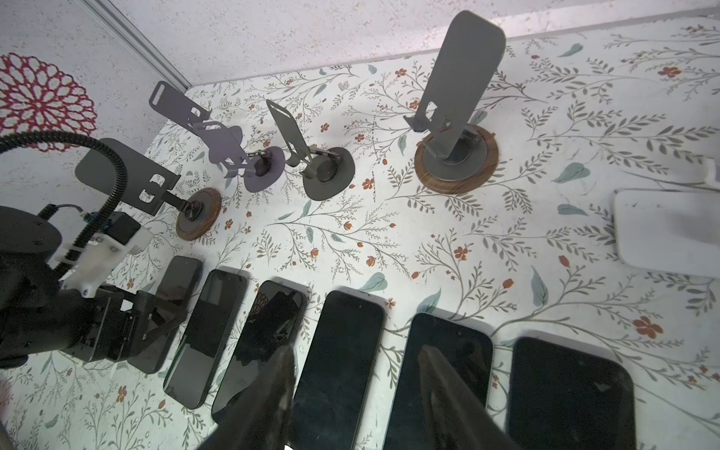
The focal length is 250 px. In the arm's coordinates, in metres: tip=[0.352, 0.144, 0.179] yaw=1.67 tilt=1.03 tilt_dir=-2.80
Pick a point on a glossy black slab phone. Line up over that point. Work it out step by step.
Glossy black slab phone: at (461, 342)
Where the gripper would land: (422, 366)
Gap right in the picture ≈ 0.037 m
Gap up in the picture ≈ 0.016 m
Picture right, in the arm's axes = (cos(yaw), sin(yaw)) = (cos(1.67), sin(1.67)) = (-0.099, 0.995)
Picture up, in the arm's axes = (-sin(yaw), cos(yaw)) = (-0.995, -0.099)
Move = gap right · picture right + gap up · picture up = 0.037 · (-0.099, 0.995) + 0.016 · (-0.995, -0.099) = (-0.020, 0.035) m
Target = tip + move = (0.352, 0.144) + (-0.020, 0.035) = (0.332, 0.179) m
Distance to move = √((-0.020)² + 0.035²) = 0.040 m
Lined up before moving (within 0.02 m)? 0.040 ≥ 0.02, so no
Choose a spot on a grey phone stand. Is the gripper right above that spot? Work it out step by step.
Grey phone stand: at (328, 172)
Where the gripper would land: (422, 366)
Gap right in the picture ≈ -0.100 m
Gap up in the picture ≈ 0.229 m
Picture right, in the arm's axes = (cos(yaw), sin(yaw)) = (cos(1.67), sin(1.67)) = (-0.099, 0.995)
Picture up, in the arm's axes = (-sin(yaw), cos(yaw)) = (-0.995, -0.099)
Move = gap right · picture right + gap up · picture up = -0.100 · (-0.099, 0.995) + 0.229 · (-0.995, -0.099) = (-0.218, -0.122) m
Target = tip + move = (0.352, 0.144) + (-0.218, -0.122) = (0.134, 0.022) m
Distance to move = √((-0.218)² + (-0.122)²) = 0.250 m
Lined up (within 0.02 m)? 0.250 ≥ 0.02, so no
